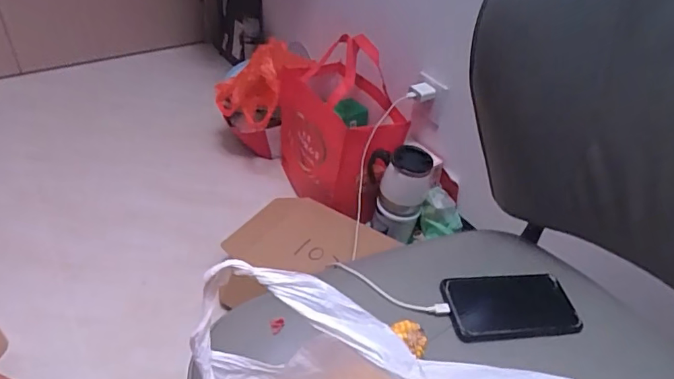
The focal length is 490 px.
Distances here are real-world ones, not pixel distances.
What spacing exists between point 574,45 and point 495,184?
0.572 feet

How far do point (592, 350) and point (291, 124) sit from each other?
860 mm

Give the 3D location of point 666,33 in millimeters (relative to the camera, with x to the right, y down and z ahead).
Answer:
(292, -138, 435)

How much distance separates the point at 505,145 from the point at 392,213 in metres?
0.535

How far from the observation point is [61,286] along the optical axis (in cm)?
99.9

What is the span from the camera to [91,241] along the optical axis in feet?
3.554

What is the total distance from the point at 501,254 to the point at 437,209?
525mm

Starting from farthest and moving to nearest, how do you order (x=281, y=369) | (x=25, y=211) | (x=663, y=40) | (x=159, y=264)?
(x=25, y=211), (x=159, y=264), (x=663, y=40), (x=281, y=369)

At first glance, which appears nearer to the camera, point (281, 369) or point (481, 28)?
point (281, 369)

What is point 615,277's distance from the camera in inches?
23.50

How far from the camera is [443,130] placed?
1.057m

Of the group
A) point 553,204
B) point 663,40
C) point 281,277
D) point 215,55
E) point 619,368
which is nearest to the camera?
point 281,277

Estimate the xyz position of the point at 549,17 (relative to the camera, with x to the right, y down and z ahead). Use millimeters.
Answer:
(206, -167, 475)

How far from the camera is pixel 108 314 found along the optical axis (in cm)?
97.8

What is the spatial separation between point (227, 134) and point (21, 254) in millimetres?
603

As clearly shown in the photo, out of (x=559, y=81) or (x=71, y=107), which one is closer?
(x=559, y=81)

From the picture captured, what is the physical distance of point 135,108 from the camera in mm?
1479

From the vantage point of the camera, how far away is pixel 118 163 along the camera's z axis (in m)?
1.318

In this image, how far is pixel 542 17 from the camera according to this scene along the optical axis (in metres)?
0.477

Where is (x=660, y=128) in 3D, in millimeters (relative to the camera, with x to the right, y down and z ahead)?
(309, -59, 470)

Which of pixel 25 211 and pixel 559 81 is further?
pixel 25 211

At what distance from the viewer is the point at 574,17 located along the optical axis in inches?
18.43

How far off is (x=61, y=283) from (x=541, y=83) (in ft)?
3.183
